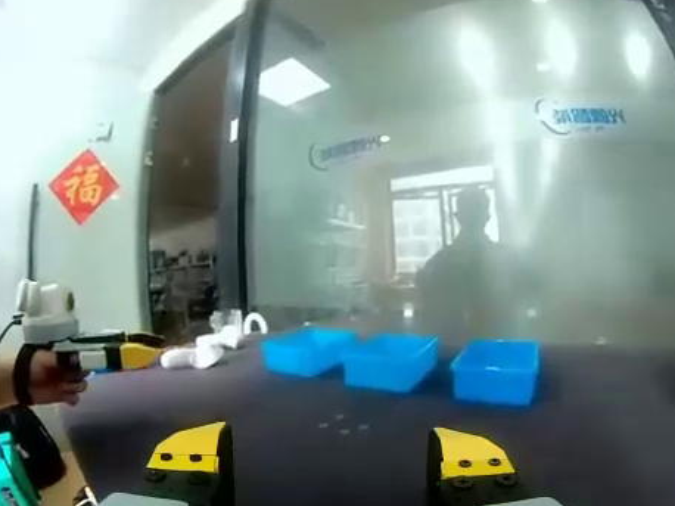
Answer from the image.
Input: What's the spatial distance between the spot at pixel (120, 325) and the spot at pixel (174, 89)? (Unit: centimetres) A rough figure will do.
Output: 142 cm
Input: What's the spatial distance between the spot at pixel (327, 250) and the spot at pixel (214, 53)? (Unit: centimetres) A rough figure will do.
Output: 133 cm
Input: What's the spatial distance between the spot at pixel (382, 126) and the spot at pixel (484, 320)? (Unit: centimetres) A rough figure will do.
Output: 55 cm
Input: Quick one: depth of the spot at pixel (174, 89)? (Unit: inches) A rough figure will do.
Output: 60 in
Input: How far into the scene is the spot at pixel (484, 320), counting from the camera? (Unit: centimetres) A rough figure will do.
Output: 64 cm
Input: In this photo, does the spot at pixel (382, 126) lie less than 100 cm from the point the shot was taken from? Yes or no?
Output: yes
